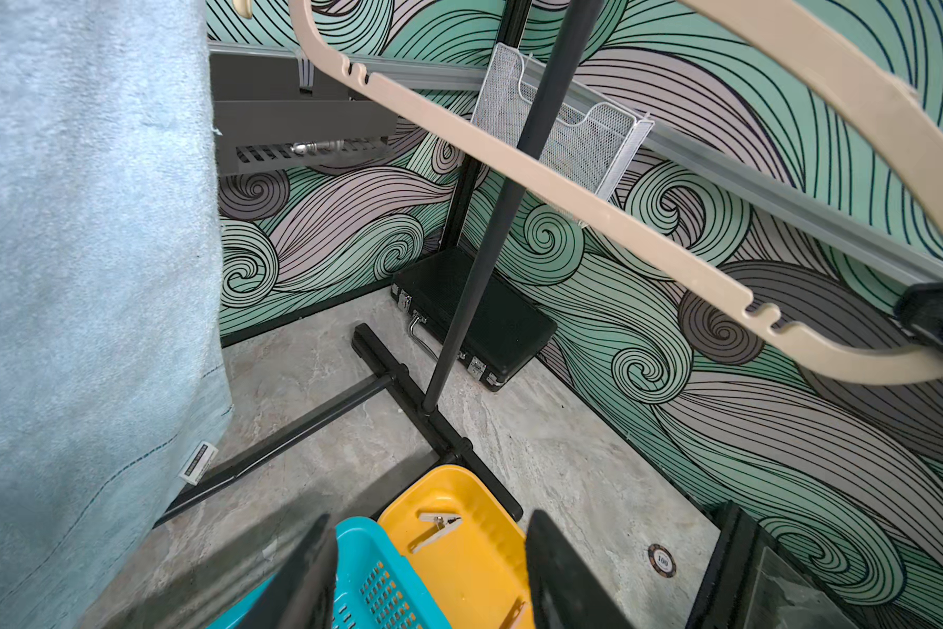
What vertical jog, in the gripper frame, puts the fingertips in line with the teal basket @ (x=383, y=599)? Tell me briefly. Go 0.320 m down.
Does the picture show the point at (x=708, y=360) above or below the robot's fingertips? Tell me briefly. The point at (x=708, y=360) appears above the robot's fingertips in the picture.
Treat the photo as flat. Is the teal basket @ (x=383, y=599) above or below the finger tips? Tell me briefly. The teal basket @ (x=383, y=599) appears below the finger tips in the photo.
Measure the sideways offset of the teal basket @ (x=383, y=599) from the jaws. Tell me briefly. That's 0.050 m to the left.
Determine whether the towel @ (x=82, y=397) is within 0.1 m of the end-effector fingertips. no
